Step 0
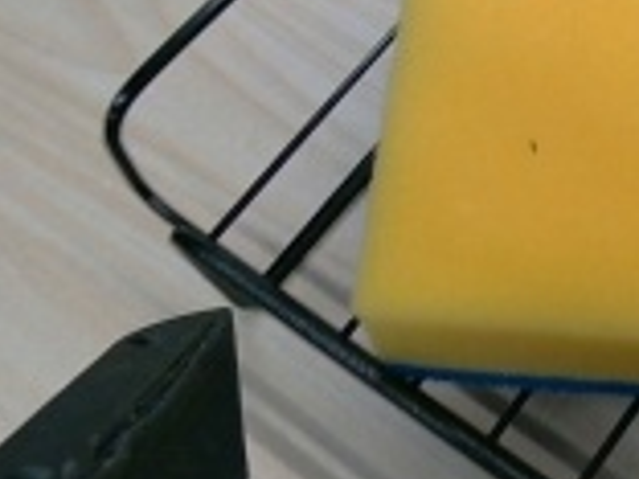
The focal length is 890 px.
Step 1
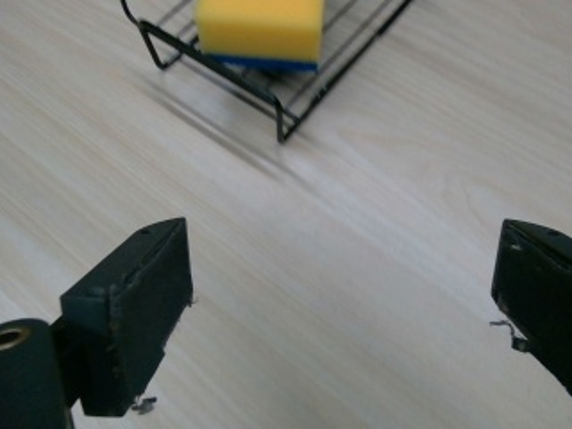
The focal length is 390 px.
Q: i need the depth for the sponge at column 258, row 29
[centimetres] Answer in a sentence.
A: From the lens, the sponge at column 258, row 29 is about 20.9 centimetres away.
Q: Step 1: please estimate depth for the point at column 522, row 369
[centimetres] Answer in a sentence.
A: The picture puts the point at column 522, row 369 at a depth of 19.7 centimetres.
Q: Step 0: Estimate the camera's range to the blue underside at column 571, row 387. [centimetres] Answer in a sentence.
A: The scene depth at the blue underside at column 571, row 387 is 14.7 centimetres.
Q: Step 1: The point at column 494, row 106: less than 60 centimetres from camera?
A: Yes.
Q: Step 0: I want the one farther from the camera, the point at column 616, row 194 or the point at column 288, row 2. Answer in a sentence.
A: Comparing how far the point at column 616, row 194 and the point at column 288, row 2 are from the camera, the farther is the point at column 288, row 2.
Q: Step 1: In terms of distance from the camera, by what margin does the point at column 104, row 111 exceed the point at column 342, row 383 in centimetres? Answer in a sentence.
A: Taking the point at column 342, row 383 as the reference, the point at column 104, row 111 is farther away by 7.0 centimetres.
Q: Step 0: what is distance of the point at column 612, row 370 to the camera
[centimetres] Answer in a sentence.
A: From the look of it, the point at column 612, row 370 is 13.4 centimetres from the camera.
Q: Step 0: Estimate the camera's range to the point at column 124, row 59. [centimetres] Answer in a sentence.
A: The distance between the lens and the point at column 124, row 59 is 25.6 centimetres.
